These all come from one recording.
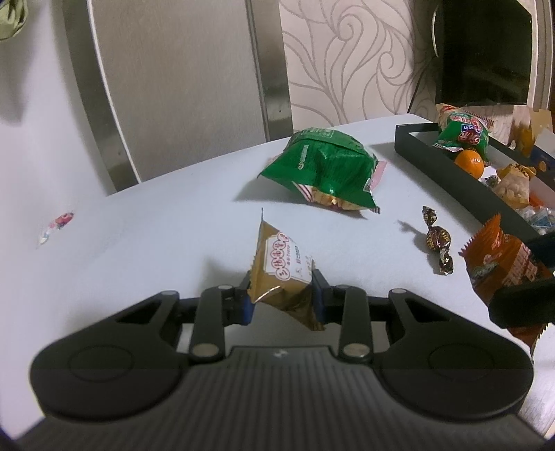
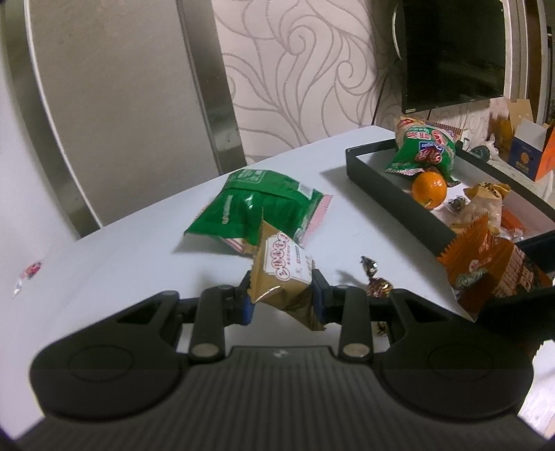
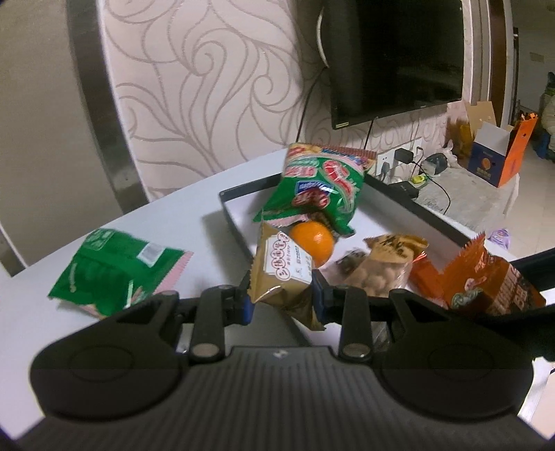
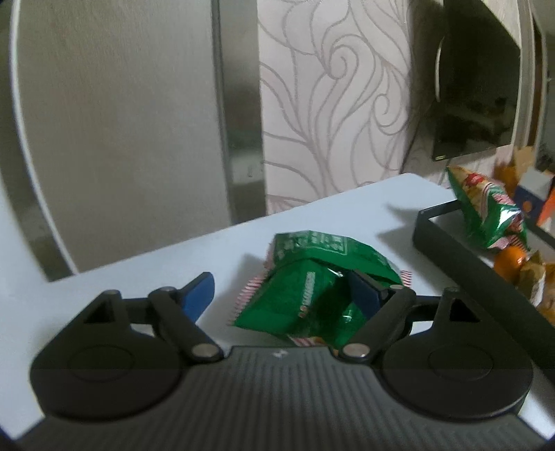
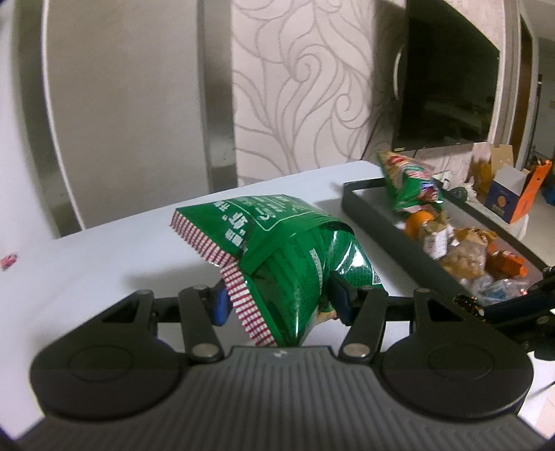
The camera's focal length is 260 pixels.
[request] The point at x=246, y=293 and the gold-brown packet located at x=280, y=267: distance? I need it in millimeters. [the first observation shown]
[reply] 28 millimeters
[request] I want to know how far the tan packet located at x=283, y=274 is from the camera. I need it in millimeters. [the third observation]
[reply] 126 millimeters
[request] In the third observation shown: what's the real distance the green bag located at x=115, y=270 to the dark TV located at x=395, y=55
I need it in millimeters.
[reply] 806 millimeters
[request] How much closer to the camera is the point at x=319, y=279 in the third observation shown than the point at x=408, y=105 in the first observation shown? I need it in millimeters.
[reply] 528 millimeters
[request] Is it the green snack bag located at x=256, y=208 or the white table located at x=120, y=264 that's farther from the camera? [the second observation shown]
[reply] the white table
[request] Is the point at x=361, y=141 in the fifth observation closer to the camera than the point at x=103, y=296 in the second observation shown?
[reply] no
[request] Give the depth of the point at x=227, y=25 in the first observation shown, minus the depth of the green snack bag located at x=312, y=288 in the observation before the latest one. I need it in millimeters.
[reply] 219 millimeters
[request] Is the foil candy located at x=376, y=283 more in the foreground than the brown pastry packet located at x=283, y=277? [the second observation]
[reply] no
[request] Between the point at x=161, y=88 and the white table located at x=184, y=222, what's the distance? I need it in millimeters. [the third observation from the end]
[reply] 285 millimeters
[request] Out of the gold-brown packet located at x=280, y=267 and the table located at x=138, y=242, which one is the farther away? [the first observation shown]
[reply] the table
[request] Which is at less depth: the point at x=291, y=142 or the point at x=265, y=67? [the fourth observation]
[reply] the point at x=265, y=67
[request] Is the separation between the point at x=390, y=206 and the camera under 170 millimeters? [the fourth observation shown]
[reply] no
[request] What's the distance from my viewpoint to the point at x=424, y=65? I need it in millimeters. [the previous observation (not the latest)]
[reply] 507 millimeters
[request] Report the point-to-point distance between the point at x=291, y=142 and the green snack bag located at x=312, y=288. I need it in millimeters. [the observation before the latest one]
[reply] 350 millimeters
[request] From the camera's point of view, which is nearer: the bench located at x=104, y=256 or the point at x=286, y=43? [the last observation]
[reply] the bench located at x=104, y=256
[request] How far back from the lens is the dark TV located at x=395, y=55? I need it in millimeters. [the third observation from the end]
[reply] 592 millimeters
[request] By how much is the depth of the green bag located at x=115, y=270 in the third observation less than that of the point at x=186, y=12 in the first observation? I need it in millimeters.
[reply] 134 millimeters
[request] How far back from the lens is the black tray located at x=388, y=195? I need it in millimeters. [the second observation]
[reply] 274 millimeters
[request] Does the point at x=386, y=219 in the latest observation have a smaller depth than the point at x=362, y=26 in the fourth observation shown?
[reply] yes
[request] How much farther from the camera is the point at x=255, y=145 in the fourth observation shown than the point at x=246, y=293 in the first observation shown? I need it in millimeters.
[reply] 240 millimeters
